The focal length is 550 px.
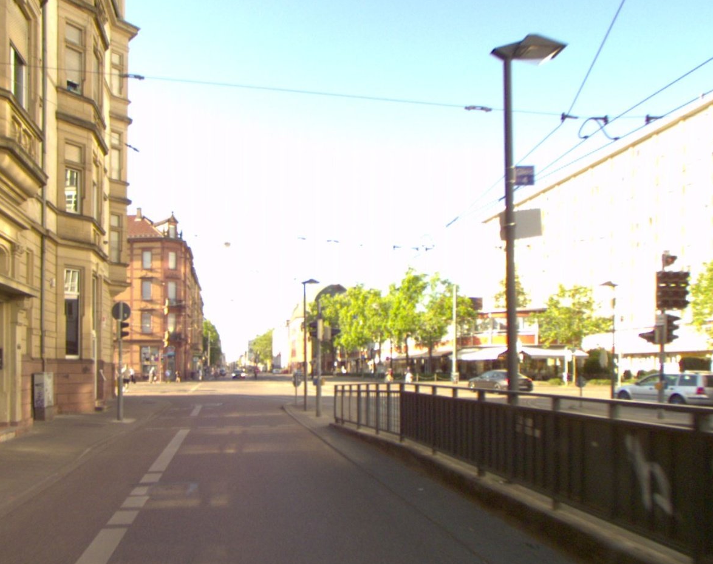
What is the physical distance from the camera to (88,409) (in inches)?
636

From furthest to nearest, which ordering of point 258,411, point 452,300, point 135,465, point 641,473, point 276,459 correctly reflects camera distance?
point 452,300
point 258,411
point 276,459
point 135,465
point 641,473

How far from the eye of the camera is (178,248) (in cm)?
6343

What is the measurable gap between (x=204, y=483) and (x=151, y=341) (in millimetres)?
57368

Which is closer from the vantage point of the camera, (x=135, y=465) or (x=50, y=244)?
(x=135, y=465)

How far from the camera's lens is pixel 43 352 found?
14468 millimetres

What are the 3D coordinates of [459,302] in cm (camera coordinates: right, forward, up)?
(1100, 6794, -274)

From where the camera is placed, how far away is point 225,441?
1179 cm

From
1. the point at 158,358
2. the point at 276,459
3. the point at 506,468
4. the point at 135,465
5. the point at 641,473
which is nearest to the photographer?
the point at 641,473

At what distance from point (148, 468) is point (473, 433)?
17.6 ft

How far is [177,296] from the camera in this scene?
62861 mm

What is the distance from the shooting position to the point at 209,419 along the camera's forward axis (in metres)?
16.9

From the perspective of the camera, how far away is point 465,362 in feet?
244

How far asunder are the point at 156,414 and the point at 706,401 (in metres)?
19.0

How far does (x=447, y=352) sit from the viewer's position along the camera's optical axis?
239 feet

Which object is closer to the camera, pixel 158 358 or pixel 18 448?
pixel 18 448

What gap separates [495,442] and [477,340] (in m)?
64.1

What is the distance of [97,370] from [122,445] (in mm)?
8105

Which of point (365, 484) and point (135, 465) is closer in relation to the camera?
point (365, 484)

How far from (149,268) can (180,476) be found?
57996 millimetres

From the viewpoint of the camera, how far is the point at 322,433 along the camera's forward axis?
13619mm

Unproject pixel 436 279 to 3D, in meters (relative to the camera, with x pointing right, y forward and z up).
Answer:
(8.58, 69.37, -0.07)

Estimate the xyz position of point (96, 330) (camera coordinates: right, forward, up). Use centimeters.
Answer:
(-921, 1818, -160)
